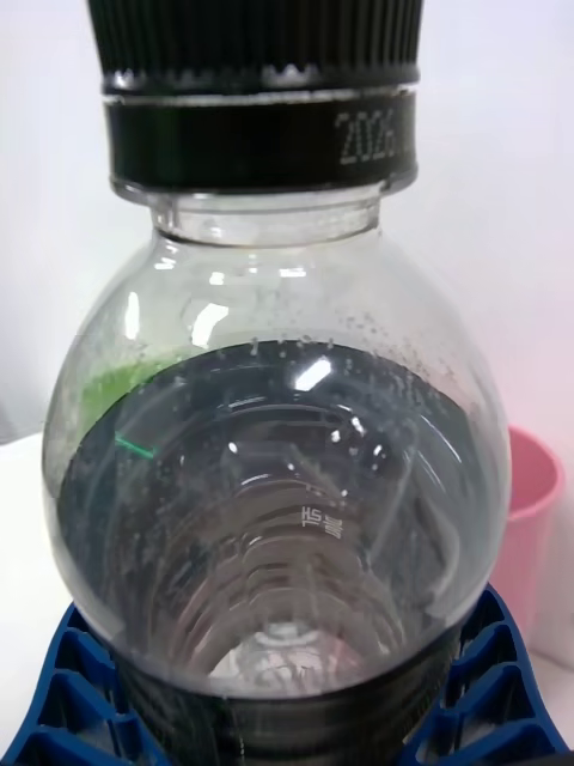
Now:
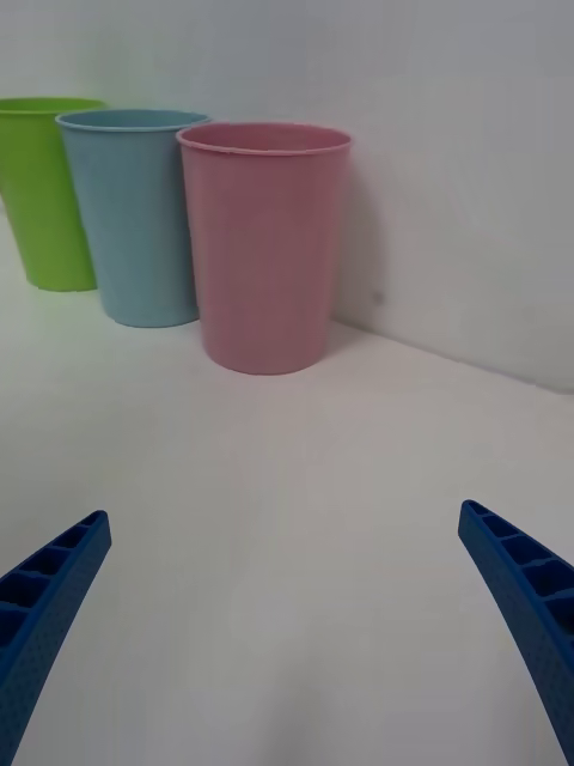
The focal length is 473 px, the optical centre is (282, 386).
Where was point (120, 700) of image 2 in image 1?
out of view
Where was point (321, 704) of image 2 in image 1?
out of view
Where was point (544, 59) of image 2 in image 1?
out of view
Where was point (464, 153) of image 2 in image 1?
out of view
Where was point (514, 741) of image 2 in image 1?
out of view
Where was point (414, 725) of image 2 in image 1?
out of view
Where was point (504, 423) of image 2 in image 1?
out of view
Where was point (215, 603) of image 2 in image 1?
out of view
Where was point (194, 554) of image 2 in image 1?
out of view
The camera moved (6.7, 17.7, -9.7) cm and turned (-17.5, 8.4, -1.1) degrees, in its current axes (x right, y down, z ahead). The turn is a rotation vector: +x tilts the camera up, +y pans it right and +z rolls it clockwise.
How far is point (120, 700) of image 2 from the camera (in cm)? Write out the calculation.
Match in image 1: out of view, so can't triangulate
Depth by eye ~ 25.2 cm
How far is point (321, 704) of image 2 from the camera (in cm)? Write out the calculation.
Match in image 1: out of view, so can't triangulate
Depth by eye ~ 25.3 cm
